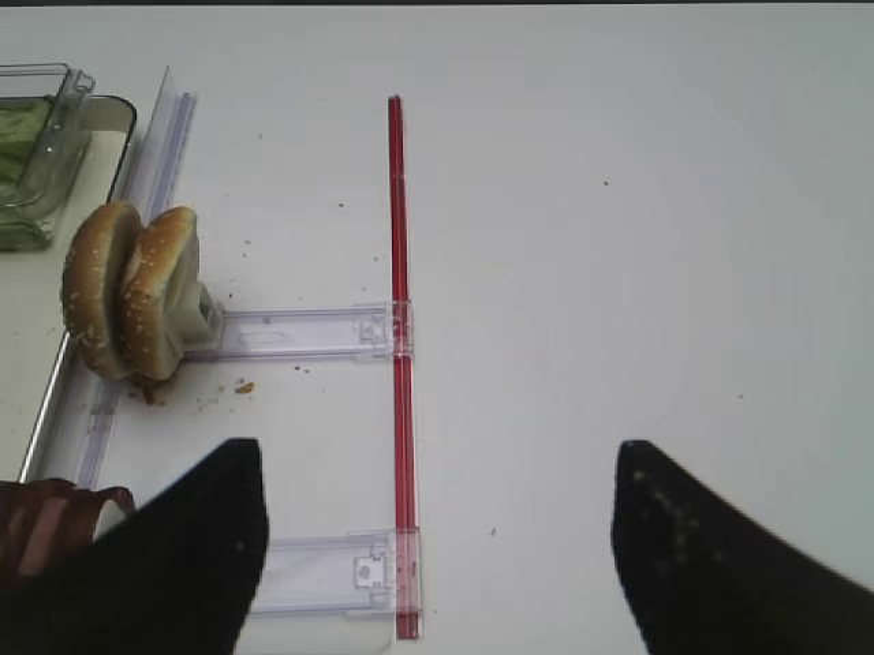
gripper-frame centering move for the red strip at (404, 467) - left 0.7 inches, down 5.4 inches
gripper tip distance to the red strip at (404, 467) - 9.6 inches
